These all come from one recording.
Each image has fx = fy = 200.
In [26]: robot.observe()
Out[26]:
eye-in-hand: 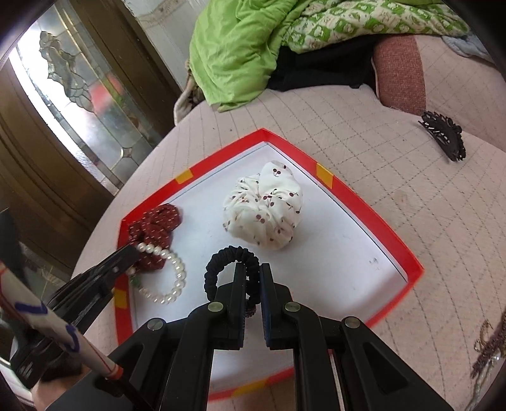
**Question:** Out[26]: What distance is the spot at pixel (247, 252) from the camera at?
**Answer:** 4.9 inches

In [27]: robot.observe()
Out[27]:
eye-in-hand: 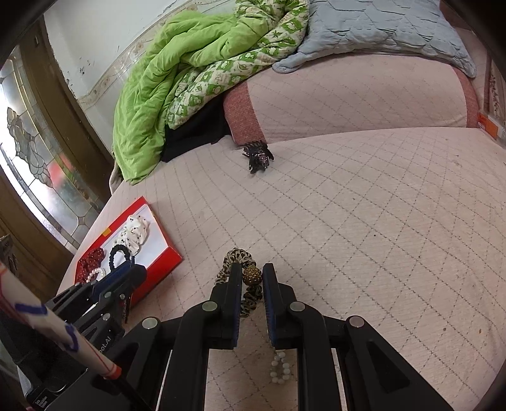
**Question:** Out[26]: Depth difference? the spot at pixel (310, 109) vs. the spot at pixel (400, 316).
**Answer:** 7.4 inches

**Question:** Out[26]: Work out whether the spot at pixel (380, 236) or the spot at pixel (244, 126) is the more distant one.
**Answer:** The spot at pixel (244, 126)

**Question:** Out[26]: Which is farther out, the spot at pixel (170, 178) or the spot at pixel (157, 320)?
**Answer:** The spot at pixel (170, 178)

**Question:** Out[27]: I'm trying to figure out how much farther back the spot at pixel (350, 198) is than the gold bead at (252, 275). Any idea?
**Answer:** 4.8 inches

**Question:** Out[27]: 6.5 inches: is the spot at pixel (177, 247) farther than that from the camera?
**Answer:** Yep

